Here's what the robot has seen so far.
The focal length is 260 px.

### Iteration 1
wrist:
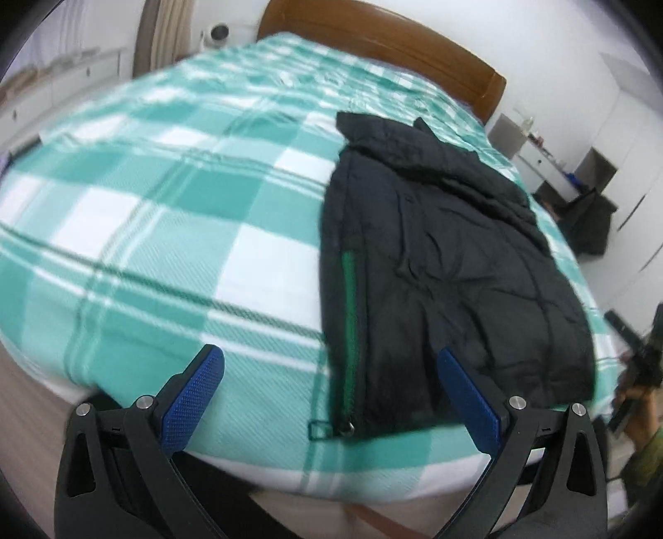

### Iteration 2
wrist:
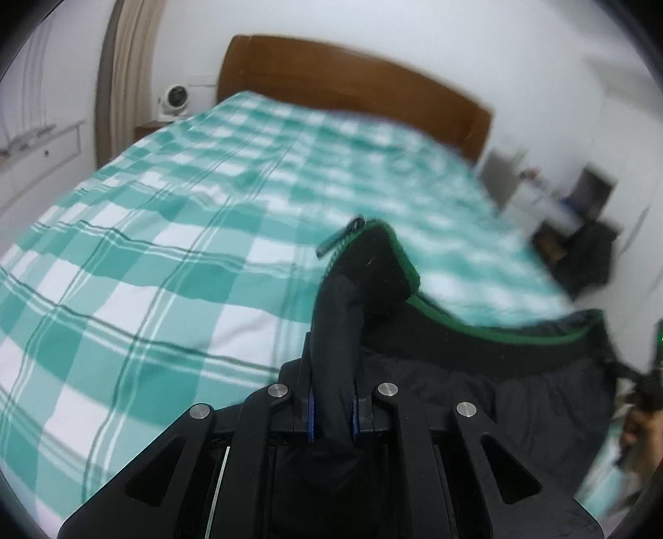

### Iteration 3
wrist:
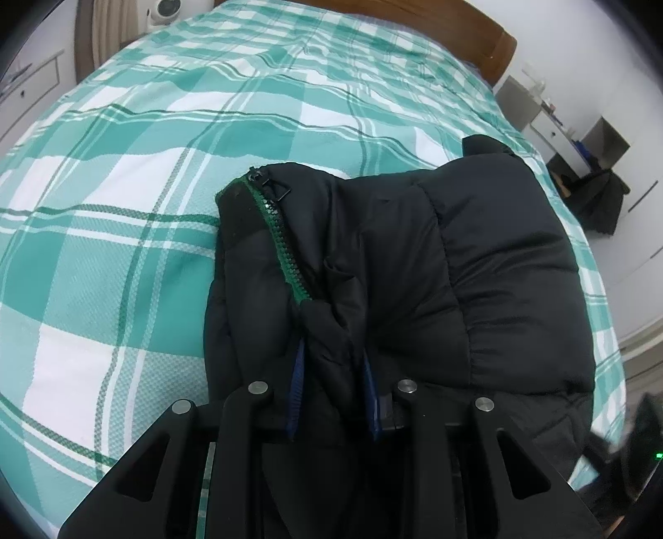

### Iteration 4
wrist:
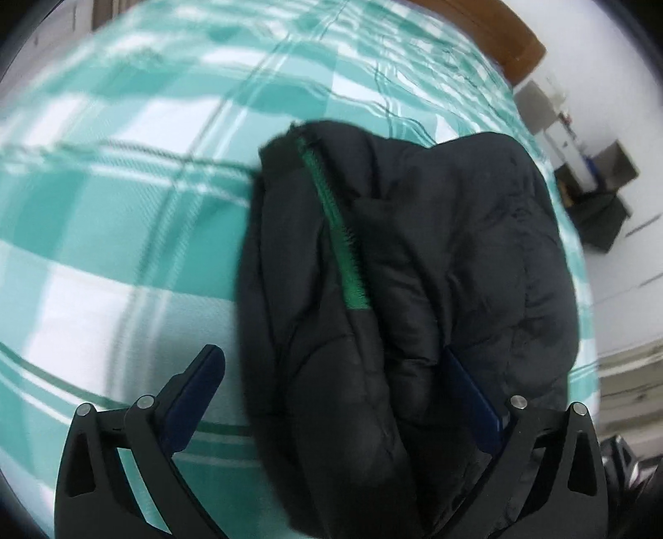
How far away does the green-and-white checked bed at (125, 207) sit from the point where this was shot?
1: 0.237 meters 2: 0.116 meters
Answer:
2
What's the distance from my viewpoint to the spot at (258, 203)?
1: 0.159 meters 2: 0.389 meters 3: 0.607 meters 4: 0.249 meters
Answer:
1
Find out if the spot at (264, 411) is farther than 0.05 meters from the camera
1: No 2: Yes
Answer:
2
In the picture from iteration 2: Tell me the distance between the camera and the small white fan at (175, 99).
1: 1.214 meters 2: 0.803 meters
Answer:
1
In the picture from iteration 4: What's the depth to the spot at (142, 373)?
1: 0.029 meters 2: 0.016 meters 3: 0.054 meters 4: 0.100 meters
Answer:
4
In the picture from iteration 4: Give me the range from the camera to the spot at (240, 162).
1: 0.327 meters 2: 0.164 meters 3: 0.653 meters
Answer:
2
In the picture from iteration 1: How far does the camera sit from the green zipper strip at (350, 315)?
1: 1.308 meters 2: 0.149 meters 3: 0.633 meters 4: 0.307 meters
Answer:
2
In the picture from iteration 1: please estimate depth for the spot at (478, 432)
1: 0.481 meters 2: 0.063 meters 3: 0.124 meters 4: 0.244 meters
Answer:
2
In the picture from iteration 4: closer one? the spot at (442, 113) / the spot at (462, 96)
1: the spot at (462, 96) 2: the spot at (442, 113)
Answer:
2
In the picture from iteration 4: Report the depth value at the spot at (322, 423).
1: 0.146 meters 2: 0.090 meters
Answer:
2
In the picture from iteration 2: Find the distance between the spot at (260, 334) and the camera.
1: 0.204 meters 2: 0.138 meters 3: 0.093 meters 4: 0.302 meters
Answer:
4
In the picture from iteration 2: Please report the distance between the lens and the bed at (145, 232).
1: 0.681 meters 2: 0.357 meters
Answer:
2
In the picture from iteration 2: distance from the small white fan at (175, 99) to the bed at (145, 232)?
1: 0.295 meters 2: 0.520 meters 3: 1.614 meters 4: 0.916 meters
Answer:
3
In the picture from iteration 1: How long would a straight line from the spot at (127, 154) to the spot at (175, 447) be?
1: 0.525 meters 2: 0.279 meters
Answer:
2
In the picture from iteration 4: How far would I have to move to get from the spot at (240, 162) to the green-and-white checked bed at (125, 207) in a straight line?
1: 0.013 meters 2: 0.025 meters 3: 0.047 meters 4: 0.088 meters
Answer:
4
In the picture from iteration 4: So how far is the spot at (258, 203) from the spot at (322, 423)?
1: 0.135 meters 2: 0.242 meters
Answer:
1
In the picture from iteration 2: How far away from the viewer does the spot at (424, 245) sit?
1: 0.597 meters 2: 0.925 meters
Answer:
1
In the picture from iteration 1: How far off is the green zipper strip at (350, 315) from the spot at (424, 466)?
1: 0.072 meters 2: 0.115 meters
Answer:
2
